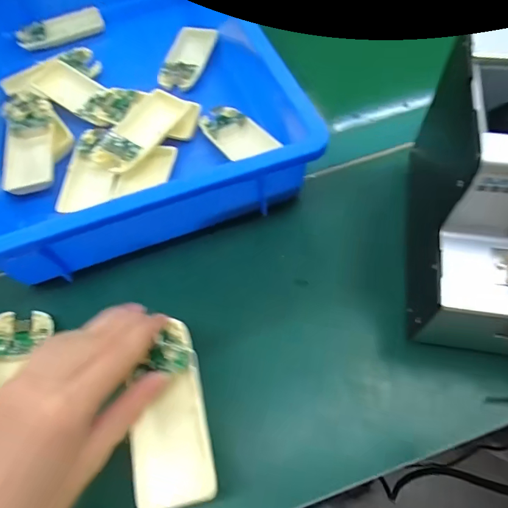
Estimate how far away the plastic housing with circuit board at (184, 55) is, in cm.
47.8
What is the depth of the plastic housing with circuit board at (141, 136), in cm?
40.8
